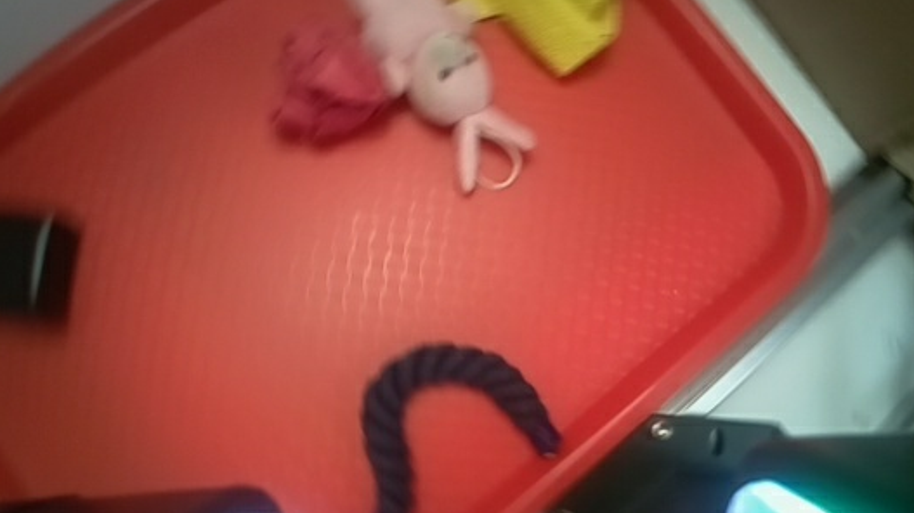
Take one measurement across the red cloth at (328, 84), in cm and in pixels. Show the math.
True size ≈ 4.1 cm
Opposite edges: (285, 78), (385, 92)
Size in pixels = √((385 - 285)² + (92 - 78)²) = 101 px
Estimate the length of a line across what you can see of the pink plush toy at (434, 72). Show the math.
True size ≈ 4.3 cm
Opposite edges: (391, 95), (479, 50)
Size in pixels = √((479 - 391)² + (95 - 50)²) = 99 px
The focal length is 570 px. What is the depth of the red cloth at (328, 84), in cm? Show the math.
Distance from the camera = focal length × true size / size in pixels = 570 × 4.1 / 101 = 23.1 cm
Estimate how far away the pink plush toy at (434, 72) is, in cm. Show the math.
Distance from the camera = focal length × true size / size in pixels = 570 × 4.3 / 99 = 24.8 cm
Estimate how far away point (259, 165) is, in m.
0.254
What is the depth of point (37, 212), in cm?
21.8
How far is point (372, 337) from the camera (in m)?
0.254
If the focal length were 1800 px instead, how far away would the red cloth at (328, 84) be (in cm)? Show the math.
Distance from the camera = focal length × true size / size in pixels = 1800 × 4.1 / 101 = 73.1 cm
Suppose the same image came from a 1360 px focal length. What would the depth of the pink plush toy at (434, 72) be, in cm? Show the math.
Distance from the camera = focal length × true size / size in pixels = 1360 × 4.3 / 99 = 59.1 cm
